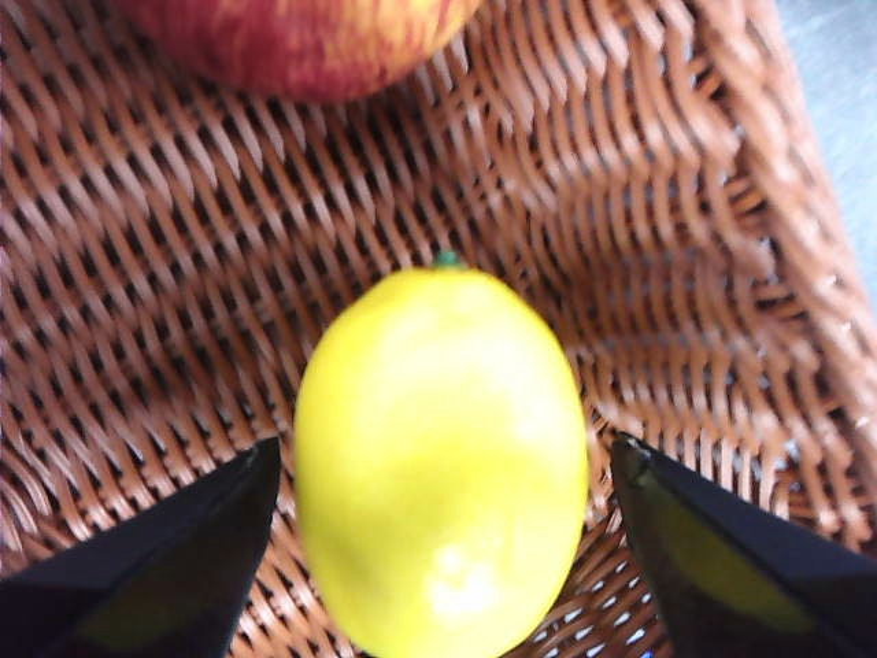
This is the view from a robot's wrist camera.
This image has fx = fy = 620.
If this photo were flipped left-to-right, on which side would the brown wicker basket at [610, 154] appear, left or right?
Left
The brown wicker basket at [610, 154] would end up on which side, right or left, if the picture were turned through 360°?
Right
